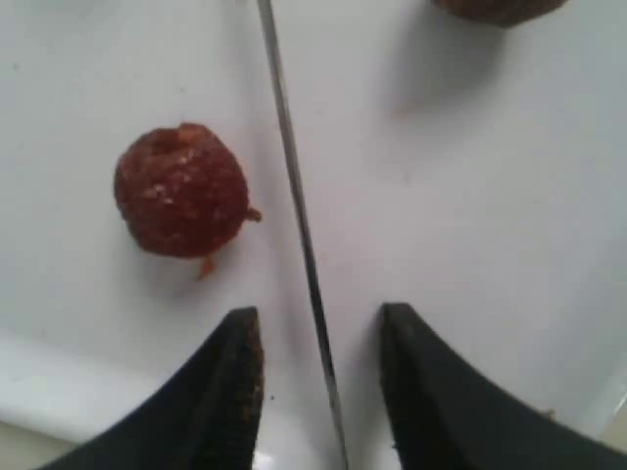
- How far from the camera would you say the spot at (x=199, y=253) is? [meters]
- 0.096 meters.
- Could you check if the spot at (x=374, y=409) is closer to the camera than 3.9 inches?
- No.
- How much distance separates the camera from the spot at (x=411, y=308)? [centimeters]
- 11.2 centimeters.
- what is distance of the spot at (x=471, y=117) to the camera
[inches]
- 4.1 inches.
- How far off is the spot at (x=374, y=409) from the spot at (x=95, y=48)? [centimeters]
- 11.2 centimeters.
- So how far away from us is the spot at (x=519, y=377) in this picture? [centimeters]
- 12.6 centimeters.
